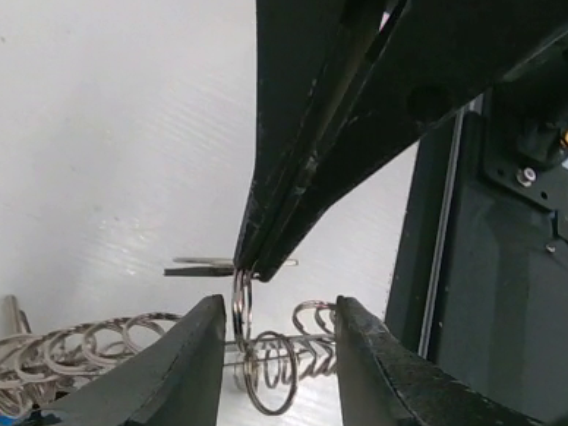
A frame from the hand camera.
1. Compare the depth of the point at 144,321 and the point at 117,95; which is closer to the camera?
the point at 144,321
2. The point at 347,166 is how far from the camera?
12.2 cm
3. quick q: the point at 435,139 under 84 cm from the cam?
yes
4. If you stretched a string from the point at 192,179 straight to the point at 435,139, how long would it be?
19.4 cm
